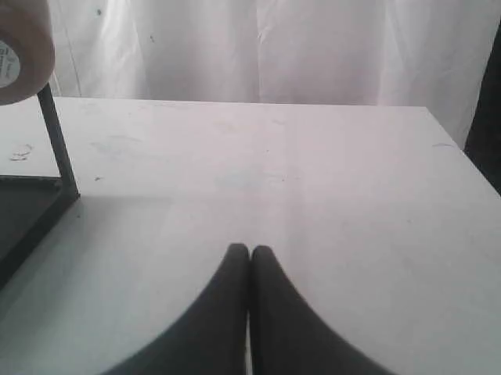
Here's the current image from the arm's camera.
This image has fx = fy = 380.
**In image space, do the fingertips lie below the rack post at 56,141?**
yes

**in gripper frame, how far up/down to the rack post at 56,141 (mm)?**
44 mm down

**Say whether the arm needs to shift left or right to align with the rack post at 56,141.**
left

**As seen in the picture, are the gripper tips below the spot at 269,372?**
no

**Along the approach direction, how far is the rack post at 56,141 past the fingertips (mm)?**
305 mm

